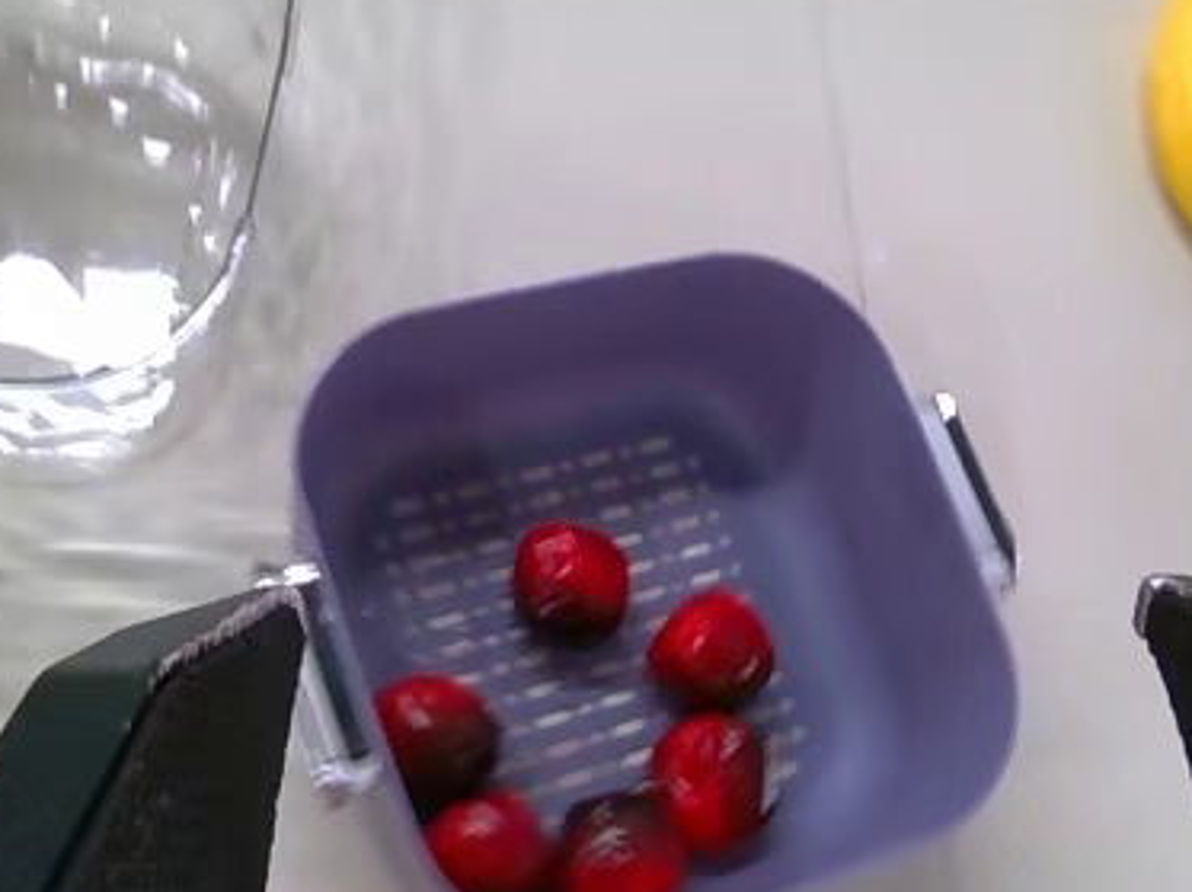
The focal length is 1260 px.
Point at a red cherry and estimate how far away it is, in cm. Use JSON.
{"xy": [714, 647], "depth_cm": 30.7}
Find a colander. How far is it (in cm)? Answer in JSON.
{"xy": [704, 407], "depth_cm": 34.6}
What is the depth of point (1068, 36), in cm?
44.1
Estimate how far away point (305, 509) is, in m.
0.283
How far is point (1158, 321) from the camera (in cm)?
41.1
